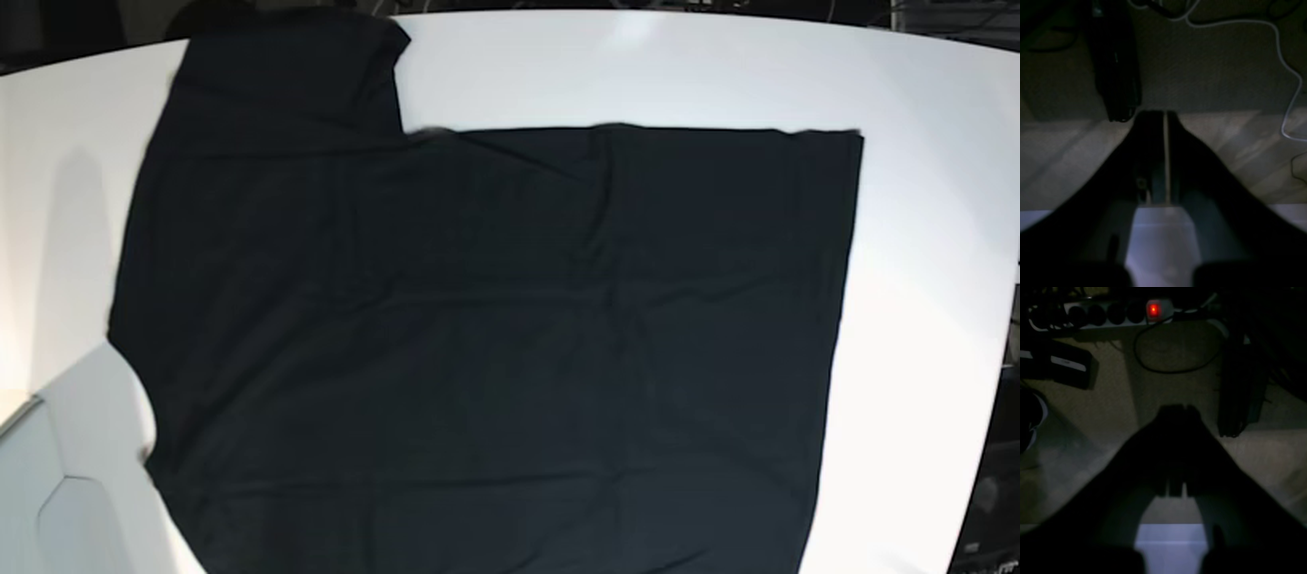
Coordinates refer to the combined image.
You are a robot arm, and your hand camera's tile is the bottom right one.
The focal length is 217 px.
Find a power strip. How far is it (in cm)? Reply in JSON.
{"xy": [1101, 314], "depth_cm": 44.2}
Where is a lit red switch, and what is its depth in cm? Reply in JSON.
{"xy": [1153, 310], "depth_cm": 43.7}
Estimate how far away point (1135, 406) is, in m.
0.684
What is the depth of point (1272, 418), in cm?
74.9
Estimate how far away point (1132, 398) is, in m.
0.668
